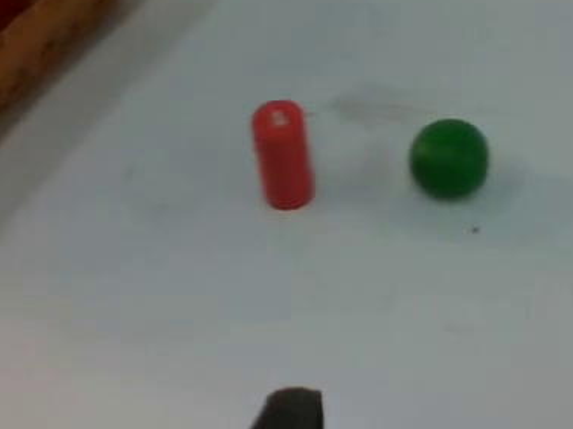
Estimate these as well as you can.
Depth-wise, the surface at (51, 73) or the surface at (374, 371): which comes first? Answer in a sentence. In the comparison between the surface at (51, 73) and the surface at (374, 371), the closer to the camera is the surface at (374, 371).
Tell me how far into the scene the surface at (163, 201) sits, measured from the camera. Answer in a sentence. In this image, the depth of the surface at (163, 201) is roughly 53.4 cm.
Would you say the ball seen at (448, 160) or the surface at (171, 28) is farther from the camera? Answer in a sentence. Of the ball seen at (448, 160) and the surface at (171, 28), the one sitting further away is the surface at (171, 28).
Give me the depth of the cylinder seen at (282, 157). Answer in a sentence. From the look of it, the cylinder seen at (282, 157) is 48.8 cm from the camera.
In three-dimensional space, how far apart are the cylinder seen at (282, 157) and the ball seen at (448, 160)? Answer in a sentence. From the cylinder seen at (282, 157) to the ball seen at (448, 160) it is 8.9 cm.
